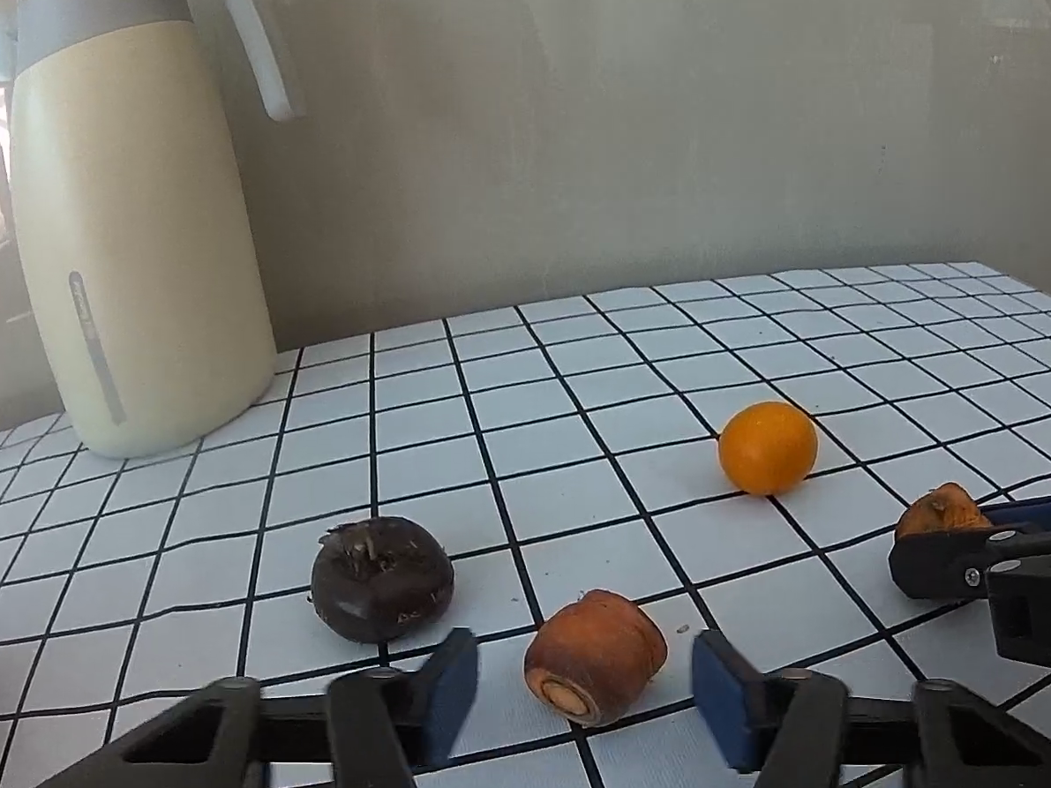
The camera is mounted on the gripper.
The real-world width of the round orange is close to 3.7cm.
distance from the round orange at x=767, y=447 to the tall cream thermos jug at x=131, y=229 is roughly 28.9cm
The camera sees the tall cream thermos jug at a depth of 23.3cm.
